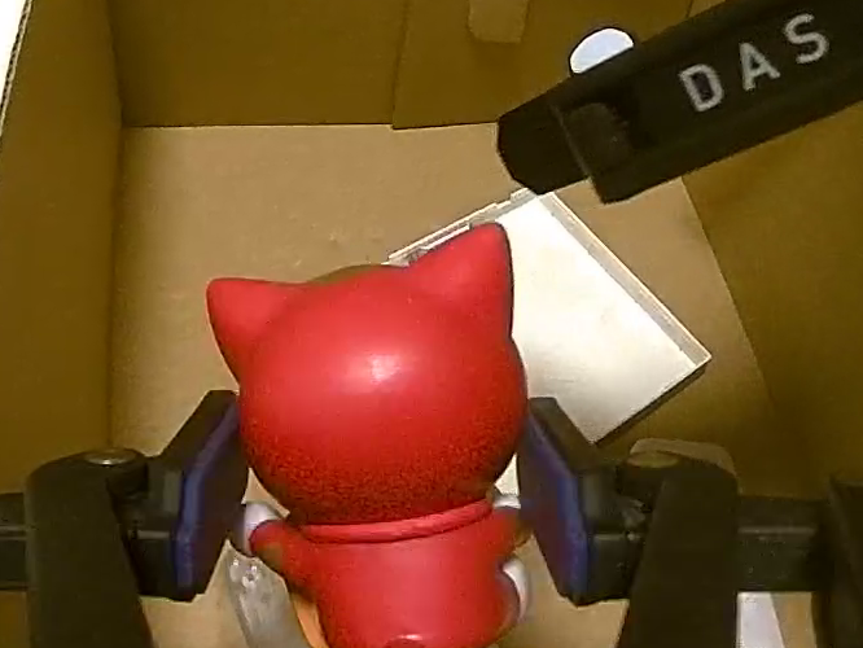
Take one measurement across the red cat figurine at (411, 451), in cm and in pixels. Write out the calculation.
Real span ≈ 3.8 cm
Edge pixels: (254, 470), (518, 439)
Span in the image = √((518 - 254)² + (470 - 439)²) = 266 px
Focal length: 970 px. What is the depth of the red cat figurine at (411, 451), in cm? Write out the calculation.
Depth = focal length · real span / span in the image = 970 · 3.8 / 266 = 13.9 cm
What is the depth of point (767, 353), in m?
0.295
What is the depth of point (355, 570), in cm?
12.9
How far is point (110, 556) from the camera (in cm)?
8.2
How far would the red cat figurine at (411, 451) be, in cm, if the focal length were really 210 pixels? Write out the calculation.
Depth = focal length · real span / span in the image = 210 · 3.8 / 266 = 3.0 cm
